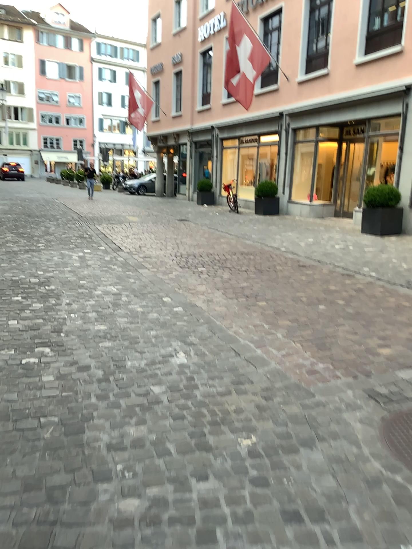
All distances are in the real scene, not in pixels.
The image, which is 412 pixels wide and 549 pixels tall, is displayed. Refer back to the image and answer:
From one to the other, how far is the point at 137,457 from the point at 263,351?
159 cm

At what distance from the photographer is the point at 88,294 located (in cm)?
485

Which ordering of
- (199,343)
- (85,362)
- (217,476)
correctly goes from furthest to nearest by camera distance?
(199,343) → (85,362) → (217,476)

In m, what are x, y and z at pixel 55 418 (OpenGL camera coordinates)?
(-0.78, -0.78, -2.37)

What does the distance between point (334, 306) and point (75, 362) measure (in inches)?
103

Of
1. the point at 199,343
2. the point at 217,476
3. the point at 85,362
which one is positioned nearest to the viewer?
the point at 217,476

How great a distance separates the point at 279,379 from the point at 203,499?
128 centimetres

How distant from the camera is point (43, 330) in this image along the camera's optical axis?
3.70 meters

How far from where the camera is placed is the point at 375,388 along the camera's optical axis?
284 cm

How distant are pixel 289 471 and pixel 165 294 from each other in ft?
10.2

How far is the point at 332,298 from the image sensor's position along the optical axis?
4.81 m

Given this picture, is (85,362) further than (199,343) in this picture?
No

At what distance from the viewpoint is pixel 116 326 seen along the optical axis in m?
3.92

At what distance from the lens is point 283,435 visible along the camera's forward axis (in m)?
2.31

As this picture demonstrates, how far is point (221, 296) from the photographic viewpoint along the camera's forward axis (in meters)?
4.93

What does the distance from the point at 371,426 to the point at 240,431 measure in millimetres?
705

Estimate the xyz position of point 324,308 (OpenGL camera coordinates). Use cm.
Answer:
(117, -40, -446)

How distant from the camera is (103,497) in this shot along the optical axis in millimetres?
1811

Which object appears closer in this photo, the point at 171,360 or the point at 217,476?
the point at 217,476

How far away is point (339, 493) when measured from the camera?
190cm

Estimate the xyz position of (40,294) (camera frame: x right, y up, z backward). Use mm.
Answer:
(-1708, -264, -4727)

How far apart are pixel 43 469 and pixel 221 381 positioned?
4.14 ft
